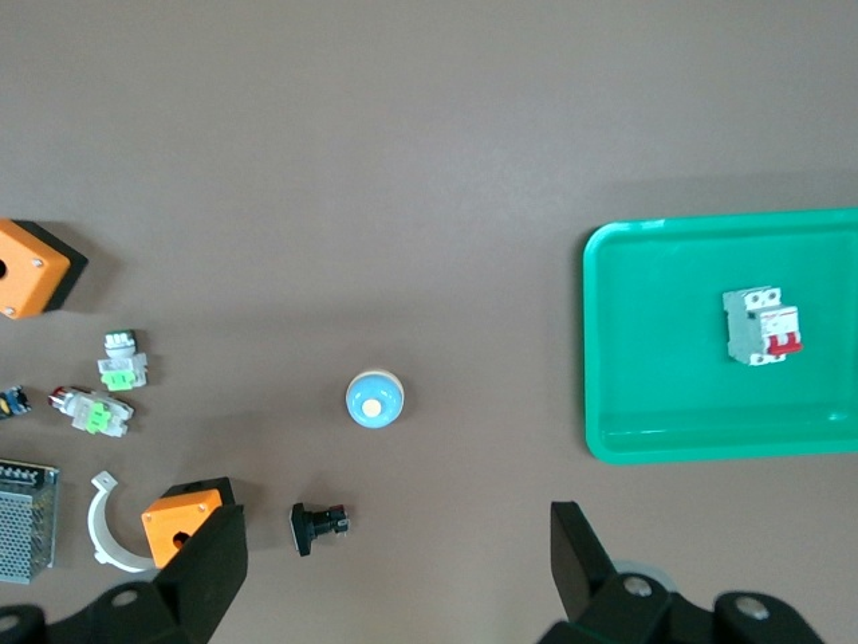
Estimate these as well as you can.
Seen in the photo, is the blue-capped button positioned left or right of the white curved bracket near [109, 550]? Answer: right
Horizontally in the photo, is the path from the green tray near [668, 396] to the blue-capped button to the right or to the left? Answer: left
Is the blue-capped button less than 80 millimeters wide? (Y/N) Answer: Y
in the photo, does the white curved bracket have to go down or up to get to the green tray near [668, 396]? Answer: up
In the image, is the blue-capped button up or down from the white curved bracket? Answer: up
